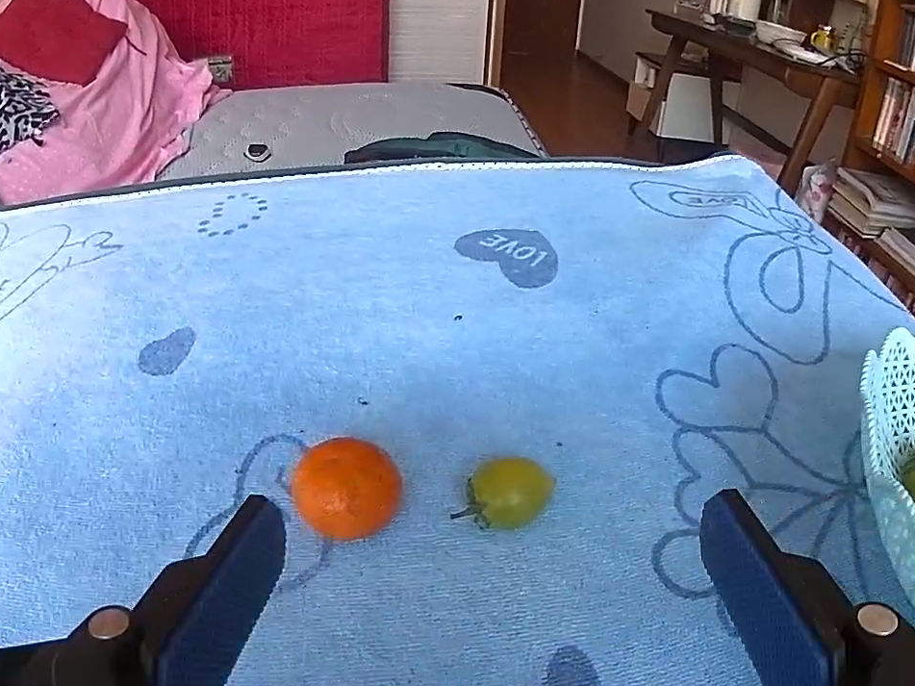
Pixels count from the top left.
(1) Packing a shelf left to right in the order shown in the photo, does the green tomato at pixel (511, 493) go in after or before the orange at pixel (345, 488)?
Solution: After.
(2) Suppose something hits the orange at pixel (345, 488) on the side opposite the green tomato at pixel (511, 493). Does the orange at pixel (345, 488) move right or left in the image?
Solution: Right.
